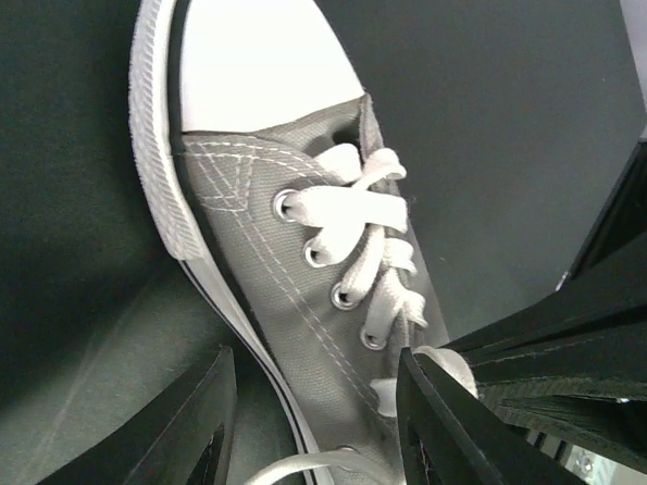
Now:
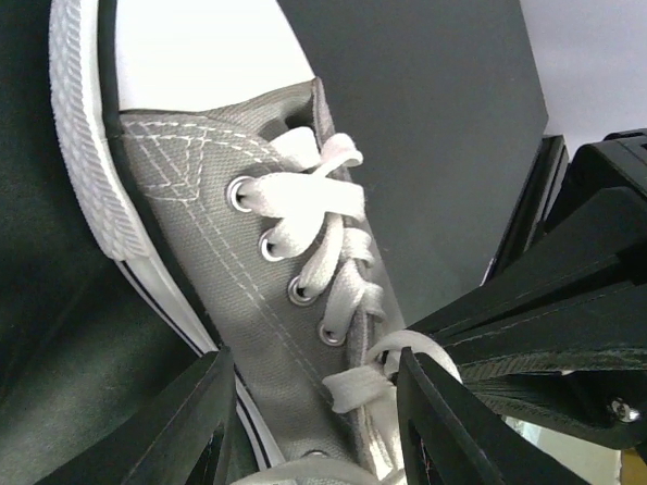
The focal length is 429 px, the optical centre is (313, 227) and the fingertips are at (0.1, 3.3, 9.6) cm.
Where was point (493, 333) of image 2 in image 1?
[535, 354]
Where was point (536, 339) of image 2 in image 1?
[579, 364]
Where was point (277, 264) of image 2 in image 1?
[320, 270]
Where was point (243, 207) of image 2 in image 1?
[287, 217]
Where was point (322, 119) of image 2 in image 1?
[368, 134]
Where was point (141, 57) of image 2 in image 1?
[202, 85]
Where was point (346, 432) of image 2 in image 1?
[383, 433]
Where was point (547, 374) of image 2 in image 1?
[600, 400]
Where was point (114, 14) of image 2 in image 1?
[180, 52]
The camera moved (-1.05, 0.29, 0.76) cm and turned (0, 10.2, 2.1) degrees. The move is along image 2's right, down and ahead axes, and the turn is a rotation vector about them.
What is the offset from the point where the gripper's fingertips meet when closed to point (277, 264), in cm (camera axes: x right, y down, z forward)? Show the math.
Match in image 1: (320, 270)
Lens distortion: small
With the camera's turn undone = (320, 270) rotated by (0, -10.2, -2.1) degrees = (245, 272)
Parallax in x = 245 - 277 = -32 px
Pixels from centre = 245 - 313 = -68 px
Depth = (focal length × move right - pixels from centre × move ahead) / parallax = (429 × (-1.05) - (-68) × 0.76) / (-32) = (-450.45 - (-51.68)) / (-32) = -398.77 / (-32) = 12.5 cm
Right of the camera = (x - centre x) × depth / focal length = (277 - 313) × 12.5 / 429 = -1.0 cm
Down from the camera = (y - centre y) × depth / focal length = (264 - 227) × 12.5 / 429 = 1.1 cm
Offset = (right, down, depth) - fingertips = (-1.0, 1.1, 12.5) - (0.1, 3.3, 9.6) = (-1.1, -2.2, 2.9) cm
Between the fingers? no
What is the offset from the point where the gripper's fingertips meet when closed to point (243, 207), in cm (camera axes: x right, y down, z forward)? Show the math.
Match in image 1: (287, 217)
Lens distortion: small
With the camera's turn undone = (287, 217) rotated by (0, -10.2, -2.1) degrees = (208, 219)
Parallax in x = 208 - 243 = -35 px
Pixels from centre = 208 - 313 = -105 px
Depth = (focal length × move right - pixels from centre × move ahead) / parallax = (429 × (-1.05) - (-105) × 0.76) / (-35) = (-450.45 - (-79.8)) / (-35) = -370.65 / (-35) = 10.6 cm
Right of the camera = (x - centre x) × depth / focal length = (243 - 313) × 10.6 / 429 = -1.7 cm
Down from the camera = (y - centre y) × depth / focal length = (207 - 227) × 10.6 / 429 = -0.5 cm
Offset = (right, down, depth) - fingertips = (-1.7, -0.5, 10.6) - (0.1, 3.3, 9.6) = (-1.8, -3.8, 1.0) cm
Between the fingers? no
